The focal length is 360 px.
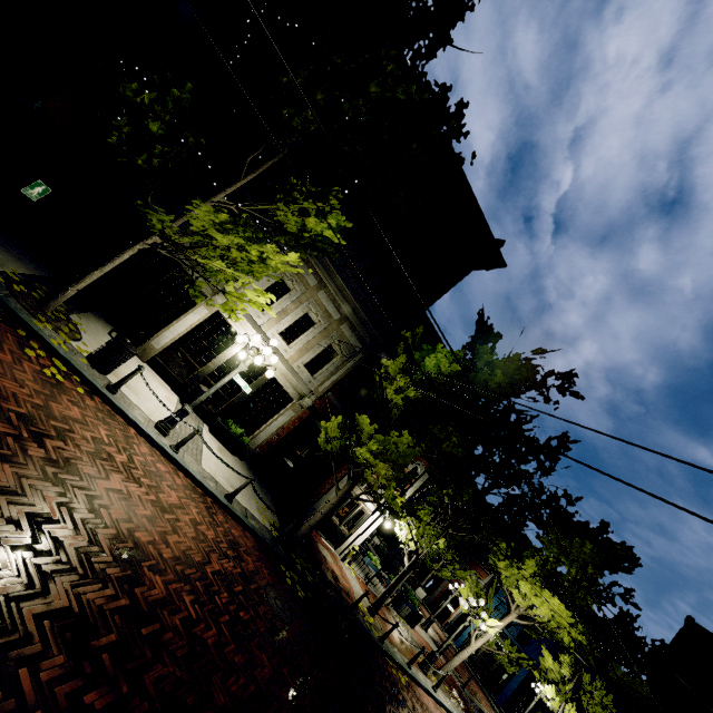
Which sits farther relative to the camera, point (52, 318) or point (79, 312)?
point (79, 312)

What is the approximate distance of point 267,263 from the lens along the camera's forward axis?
8.11m

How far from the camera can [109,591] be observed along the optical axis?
4.39 m

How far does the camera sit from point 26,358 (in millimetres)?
6469

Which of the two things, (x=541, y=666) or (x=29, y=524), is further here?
(x=541, y=666)

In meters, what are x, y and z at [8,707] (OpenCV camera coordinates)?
(-2.73, 2.75, 2.79)

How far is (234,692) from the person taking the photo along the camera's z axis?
4973mm

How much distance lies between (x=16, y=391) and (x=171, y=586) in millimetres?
3864

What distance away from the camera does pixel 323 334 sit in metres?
14.1

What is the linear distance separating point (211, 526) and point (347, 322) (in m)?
8.76

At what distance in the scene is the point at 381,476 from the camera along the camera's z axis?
10.2 m

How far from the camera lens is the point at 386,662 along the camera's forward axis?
1174 centimetres

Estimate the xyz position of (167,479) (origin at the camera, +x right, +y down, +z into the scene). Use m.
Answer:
(-4.13, 2.69, 7.79)

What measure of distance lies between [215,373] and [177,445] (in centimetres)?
454

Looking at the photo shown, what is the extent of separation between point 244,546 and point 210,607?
116 inches

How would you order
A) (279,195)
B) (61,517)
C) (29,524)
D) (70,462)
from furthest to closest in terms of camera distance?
(279,195) > (70,462) > (61,517) > (29,524)

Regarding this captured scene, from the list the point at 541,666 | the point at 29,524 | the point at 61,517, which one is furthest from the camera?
the point at 541,666

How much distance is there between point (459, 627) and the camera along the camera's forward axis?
14.9 meters

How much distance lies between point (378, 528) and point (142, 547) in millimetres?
17656

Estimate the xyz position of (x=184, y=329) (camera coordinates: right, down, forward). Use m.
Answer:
(-5.92, -0.94, 12.26)

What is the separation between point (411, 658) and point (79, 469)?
13.7 m

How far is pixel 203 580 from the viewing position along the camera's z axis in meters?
6.23

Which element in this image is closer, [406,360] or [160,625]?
[160,625]
